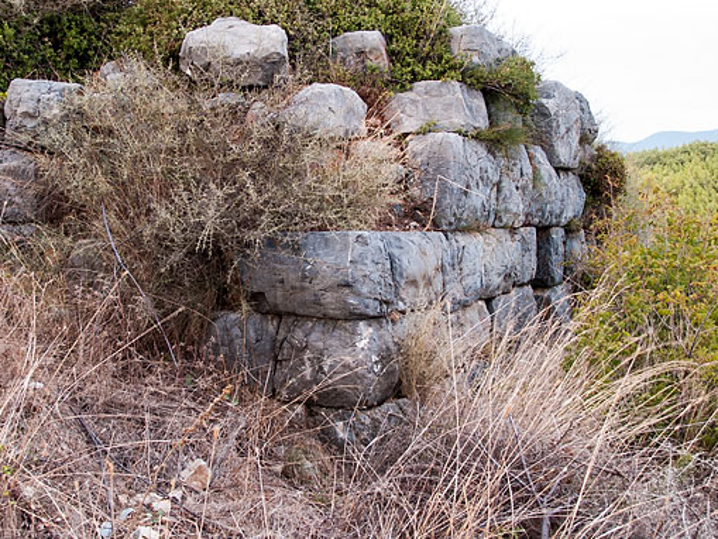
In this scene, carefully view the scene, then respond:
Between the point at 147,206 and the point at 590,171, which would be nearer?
the point at 147,206

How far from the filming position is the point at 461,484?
3211mm

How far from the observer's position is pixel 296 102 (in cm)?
427

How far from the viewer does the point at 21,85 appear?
471 cm

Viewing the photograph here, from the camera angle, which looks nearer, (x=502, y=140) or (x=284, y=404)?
(x=284, y=404)

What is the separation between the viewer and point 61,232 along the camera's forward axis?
4445 millimetres

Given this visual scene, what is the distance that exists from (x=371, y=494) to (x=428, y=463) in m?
0.28

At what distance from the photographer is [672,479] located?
3348mm

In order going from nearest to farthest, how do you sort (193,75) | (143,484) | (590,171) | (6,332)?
(143,484)
(6,332)
(193,75)
(590,171)

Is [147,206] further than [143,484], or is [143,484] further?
[147,206]

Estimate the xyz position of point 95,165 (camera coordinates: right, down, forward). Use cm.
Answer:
(-147, -58, 415)

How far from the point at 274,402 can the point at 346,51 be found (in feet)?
7.89

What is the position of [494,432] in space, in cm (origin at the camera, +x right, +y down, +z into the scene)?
(59, 71, 339)

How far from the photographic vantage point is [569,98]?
20.2ft

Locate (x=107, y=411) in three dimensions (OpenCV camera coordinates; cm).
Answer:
(-116, 66, 350)

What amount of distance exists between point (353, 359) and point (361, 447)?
0.42 metres

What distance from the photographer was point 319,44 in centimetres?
499

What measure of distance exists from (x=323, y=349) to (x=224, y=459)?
706mm

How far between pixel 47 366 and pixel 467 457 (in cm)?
200

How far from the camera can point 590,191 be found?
705 centimetres

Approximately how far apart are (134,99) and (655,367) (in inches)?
124

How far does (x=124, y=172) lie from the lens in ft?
13.2

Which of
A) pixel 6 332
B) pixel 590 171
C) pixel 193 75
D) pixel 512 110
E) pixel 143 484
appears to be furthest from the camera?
pixel 590 171
